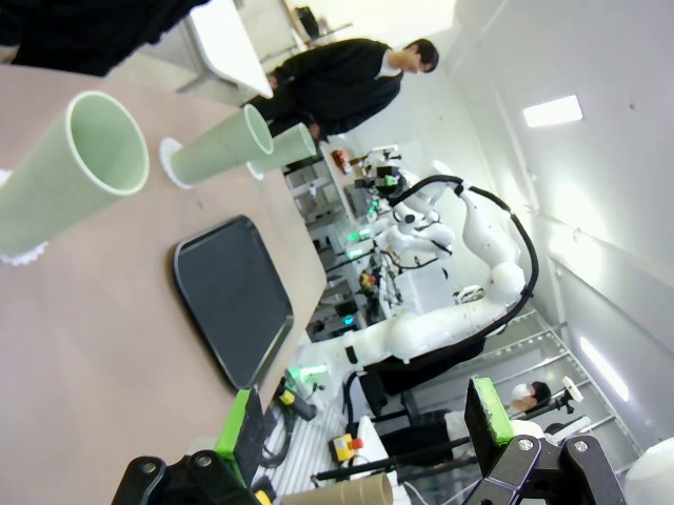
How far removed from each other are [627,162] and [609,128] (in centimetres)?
29.9

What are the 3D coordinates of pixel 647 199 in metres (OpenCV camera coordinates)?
(2.373, -0.456, 2.119)

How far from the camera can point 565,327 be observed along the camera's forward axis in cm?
422.0

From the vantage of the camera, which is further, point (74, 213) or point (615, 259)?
point (615, 259)

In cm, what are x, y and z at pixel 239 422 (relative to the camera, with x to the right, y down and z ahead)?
(-2.8, 5.0, 10.9)

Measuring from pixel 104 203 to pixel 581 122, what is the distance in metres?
3.501

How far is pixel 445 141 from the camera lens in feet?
16.277

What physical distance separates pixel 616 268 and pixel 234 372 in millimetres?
3567

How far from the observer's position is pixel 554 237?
3862mm

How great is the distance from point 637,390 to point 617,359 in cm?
44.0

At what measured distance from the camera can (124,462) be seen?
0.318 m

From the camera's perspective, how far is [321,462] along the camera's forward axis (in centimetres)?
97.4

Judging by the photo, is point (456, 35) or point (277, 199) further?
point (456, 35)

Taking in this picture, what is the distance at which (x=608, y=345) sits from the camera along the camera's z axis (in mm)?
3266

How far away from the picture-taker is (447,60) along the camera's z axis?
4.679 metres

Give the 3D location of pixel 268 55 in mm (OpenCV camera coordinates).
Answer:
(-748, -2468, 4099)

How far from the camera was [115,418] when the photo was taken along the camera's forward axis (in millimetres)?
339

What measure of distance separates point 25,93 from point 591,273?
4.264 m

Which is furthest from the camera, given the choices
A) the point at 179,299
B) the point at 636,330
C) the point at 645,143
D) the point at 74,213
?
the point at 636,330

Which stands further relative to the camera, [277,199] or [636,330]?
[636,330]

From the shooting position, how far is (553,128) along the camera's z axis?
3092 millimetres

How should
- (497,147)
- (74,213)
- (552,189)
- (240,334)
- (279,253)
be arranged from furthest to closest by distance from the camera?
(497,147) → (552,189) → (279,253) → (240,334) → (74,213)

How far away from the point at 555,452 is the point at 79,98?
0.319m
